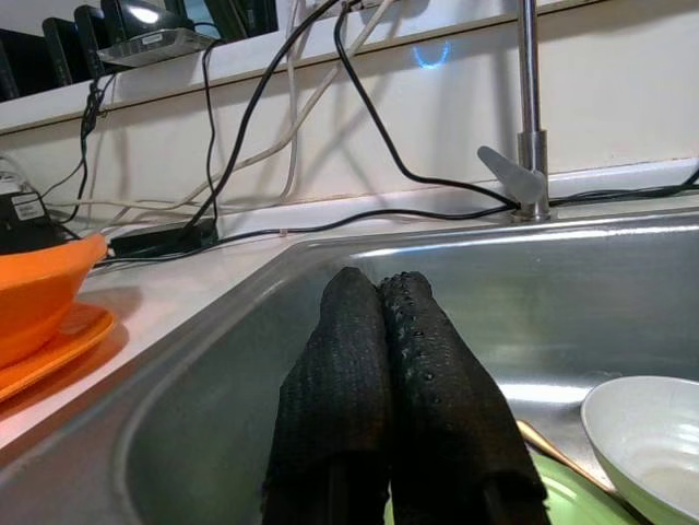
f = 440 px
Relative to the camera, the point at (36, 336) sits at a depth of 30.1 centimetres.
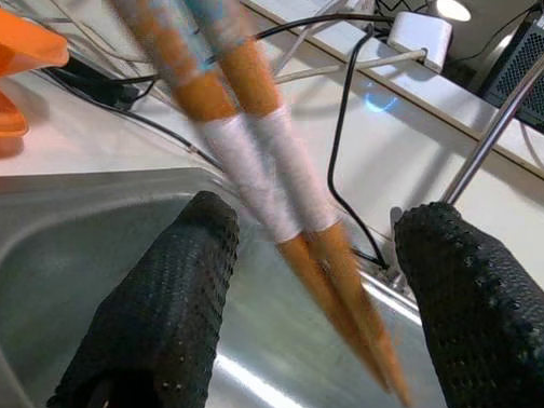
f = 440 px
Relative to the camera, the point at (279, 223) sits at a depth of 8.4 centimetres.
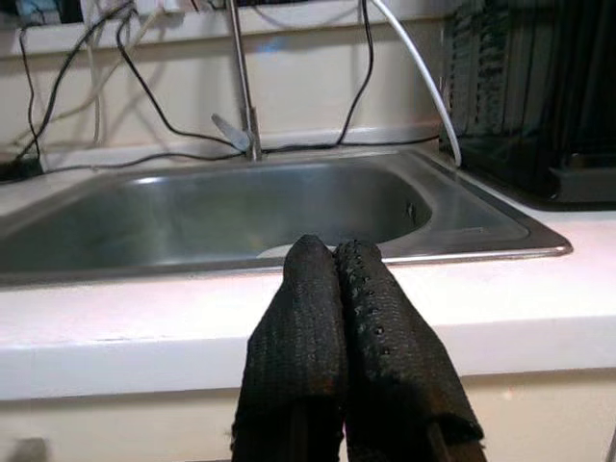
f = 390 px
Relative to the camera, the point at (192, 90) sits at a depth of 69.1 centimetres.
